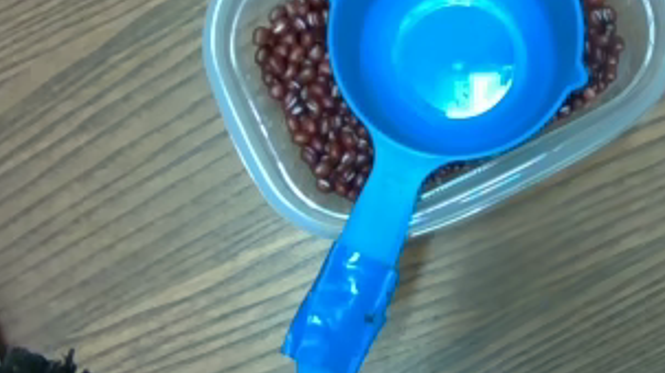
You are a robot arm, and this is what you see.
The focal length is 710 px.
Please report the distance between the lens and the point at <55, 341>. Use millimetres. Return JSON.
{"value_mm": 339}
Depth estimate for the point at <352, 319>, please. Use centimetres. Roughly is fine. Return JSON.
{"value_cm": 23}
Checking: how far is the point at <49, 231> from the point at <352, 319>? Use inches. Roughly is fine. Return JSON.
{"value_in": 7}
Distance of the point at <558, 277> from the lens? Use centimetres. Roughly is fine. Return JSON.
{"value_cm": 30}
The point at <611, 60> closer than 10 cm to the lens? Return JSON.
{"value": false}
